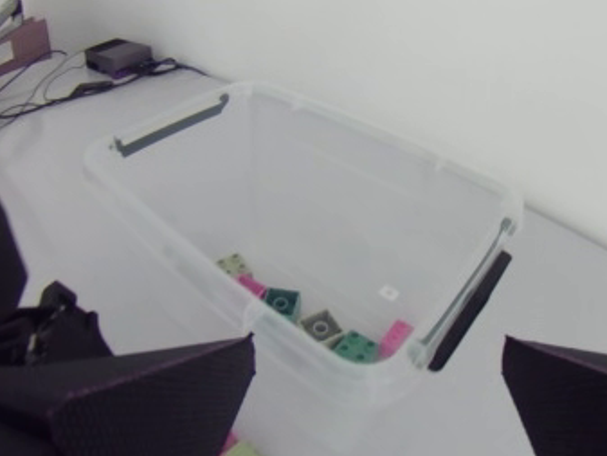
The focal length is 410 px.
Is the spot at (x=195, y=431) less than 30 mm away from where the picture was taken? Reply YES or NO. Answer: NO
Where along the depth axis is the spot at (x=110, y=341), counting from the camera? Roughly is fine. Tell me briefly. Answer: Somewhere near 362 mm.
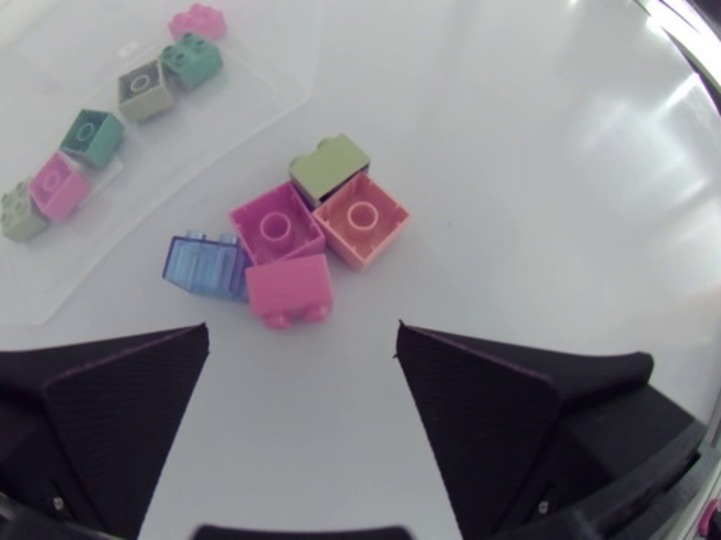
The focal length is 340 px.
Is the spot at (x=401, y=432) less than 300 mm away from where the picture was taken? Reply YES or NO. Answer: YES
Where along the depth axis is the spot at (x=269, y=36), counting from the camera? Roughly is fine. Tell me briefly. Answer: Somewhere near 197 mm.
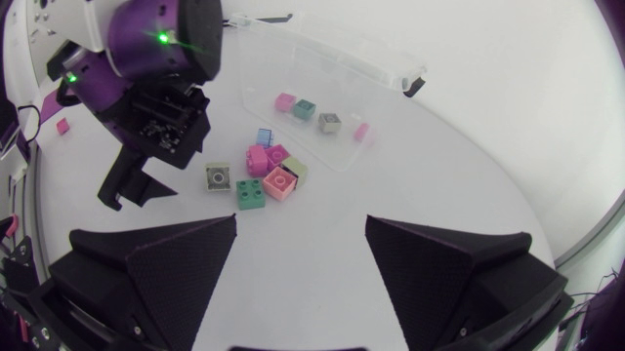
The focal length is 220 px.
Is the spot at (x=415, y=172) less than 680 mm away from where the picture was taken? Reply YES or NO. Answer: YES
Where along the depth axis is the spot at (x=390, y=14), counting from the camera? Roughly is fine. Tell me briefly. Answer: Somewhere near 501 mm.
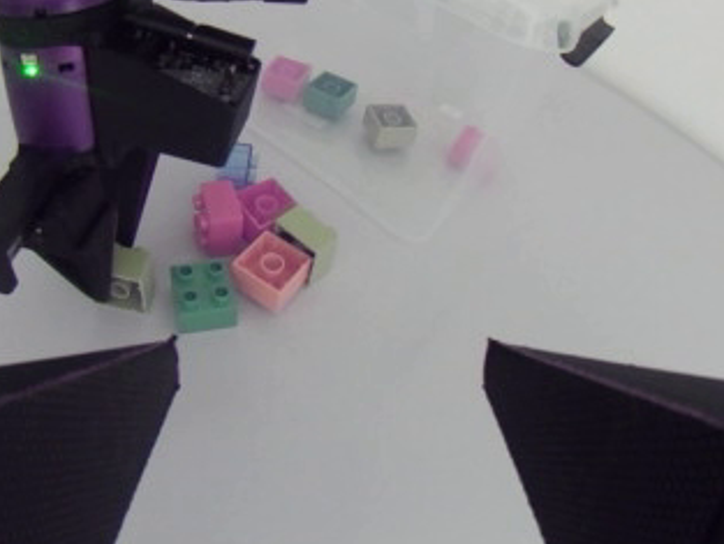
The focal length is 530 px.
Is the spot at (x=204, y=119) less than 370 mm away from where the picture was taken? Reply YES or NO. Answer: YES
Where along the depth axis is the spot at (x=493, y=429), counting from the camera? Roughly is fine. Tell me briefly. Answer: Somewhere near 271 mm.
